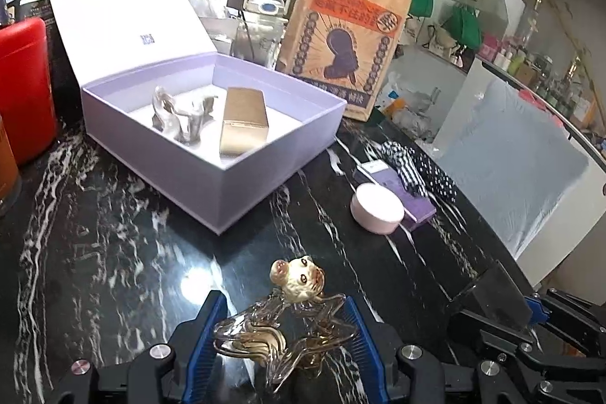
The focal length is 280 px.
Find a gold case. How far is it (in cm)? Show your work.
Location: (244, 126)
Opposite edges: (222, 119), (268, 125)
Apparent span = √((268 - 222)² + (125 - 119)²) = 46 px
True span ≈ 4.3 cm
Distance from the camera = focal length × true span / apparent span = 280 × 4.3 / 46 = 26.2 cm
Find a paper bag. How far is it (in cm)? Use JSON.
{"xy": [344, 40], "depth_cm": 32.9}
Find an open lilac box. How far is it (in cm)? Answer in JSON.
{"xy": [211, 172], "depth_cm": 17.4}
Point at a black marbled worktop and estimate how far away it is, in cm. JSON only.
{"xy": [111, 245], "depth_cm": 17.7}
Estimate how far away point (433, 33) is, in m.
1.72
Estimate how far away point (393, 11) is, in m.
0.29
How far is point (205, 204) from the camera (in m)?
0.20
